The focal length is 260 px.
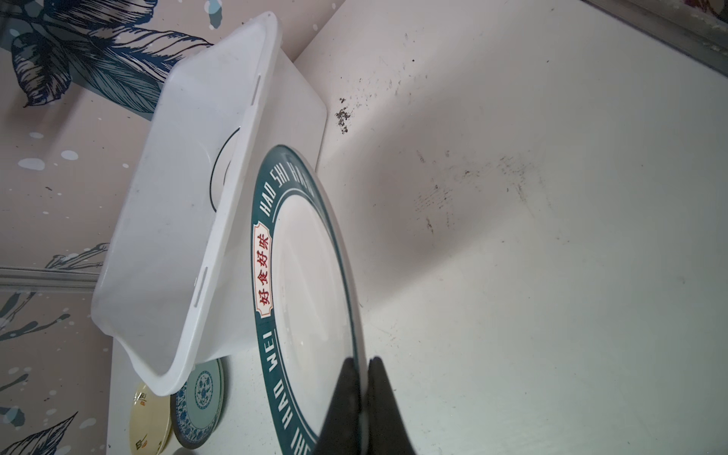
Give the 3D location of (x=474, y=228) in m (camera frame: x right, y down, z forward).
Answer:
(0.120, 0.005, 0.275)

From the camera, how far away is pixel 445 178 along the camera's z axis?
30.5 cm

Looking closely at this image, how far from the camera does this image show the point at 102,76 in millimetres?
447

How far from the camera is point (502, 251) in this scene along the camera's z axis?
0.257 m

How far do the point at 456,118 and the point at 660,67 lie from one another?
0.567ft

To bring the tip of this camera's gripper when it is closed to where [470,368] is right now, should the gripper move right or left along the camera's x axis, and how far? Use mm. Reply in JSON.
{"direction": "right", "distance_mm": 106}

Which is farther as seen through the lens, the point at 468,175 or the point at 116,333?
the point at 116,333

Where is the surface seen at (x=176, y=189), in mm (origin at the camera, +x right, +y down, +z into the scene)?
(-356, -61, 488)

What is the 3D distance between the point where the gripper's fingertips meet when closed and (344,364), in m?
0.010

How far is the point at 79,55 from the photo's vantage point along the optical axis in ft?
1.373

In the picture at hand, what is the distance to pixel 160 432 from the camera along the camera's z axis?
1.566 feet

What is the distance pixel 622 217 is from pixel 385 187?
233 millimetres

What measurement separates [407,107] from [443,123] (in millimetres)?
63

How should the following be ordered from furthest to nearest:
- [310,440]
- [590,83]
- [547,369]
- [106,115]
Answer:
1. [106,115]
2. [590,83]
3. [547,369]
4. [310,440]

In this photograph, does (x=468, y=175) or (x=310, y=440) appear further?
(x=468, y=175)

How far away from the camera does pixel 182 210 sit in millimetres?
501

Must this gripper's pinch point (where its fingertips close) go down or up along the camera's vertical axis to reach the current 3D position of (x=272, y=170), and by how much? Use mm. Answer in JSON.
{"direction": "up", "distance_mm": 82}

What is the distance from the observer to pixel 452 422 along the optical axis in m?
0.246

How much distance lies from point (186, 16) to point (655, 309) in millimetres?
695

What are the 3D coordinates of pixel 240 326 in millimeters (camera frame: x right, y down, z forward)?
(-149, 117, 311)

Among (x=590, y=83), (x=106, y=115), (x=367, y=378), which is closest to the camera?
(x=367, y=378)

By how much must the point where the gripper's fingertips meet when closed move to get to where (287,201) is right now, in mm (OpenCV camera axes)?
(-46, -63, 64)

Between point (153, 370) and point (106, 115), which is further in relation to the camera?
point (106, 115)

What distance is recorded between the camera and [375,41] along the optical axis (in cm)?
41.8

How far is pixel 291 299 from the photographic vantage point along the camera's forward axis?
0.177 m

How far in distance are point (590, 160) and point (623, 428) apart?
20.4 cm

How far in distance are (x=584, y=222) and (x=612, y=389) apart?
0.412ft
